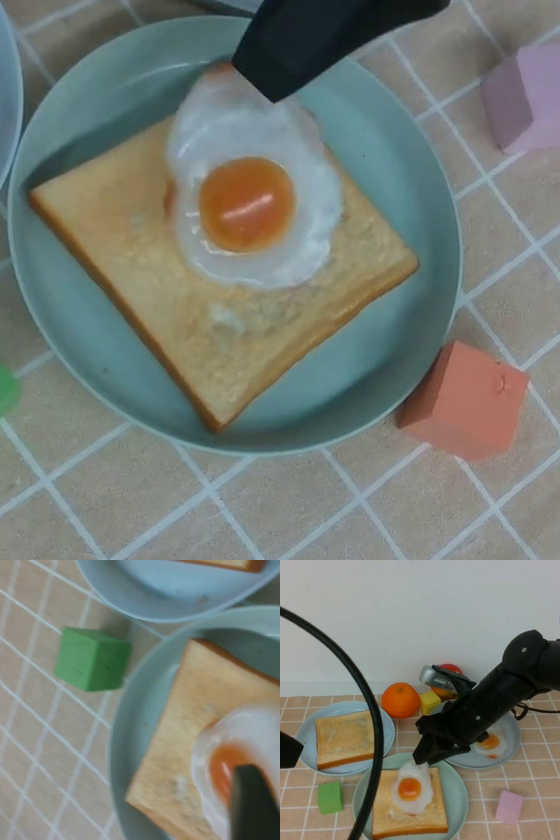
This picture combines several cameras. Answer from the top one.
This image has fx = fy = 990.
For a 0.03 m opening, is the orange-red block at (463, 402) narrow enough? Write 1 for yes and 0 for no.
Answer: 0
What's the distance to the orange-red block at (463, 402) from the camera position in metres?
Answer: 0.395 m
